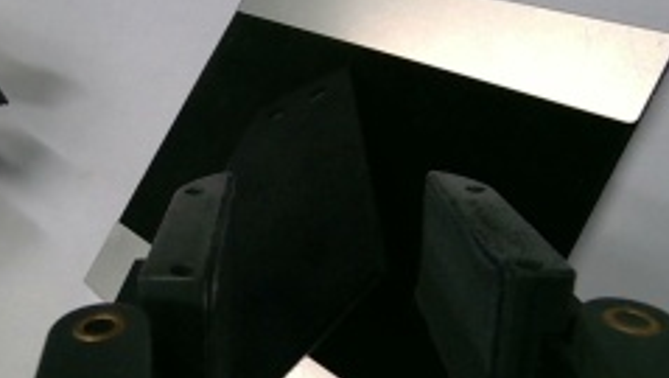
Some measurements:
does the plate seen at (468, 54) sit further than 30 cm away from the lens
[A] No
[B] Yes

A

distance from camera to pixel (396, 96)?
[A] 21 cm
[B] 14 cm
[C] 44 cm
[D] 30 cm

A

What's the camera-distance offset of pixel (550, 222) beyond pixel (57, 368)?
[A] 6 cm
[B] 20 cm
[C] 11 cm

C

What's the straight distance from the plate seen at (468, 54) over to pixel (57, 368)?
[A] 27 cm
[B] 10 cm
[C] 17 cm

C

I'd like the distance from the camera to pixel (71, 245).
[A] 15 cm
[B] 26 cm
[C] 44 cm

B

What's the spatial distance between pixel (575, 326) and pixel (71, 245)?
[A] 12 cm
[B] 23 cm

B

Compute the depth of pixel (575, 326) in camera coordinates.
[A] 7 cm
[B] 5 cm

A

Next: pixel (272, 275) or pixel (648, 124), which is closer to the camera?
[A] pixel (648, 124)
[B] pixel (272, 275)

B

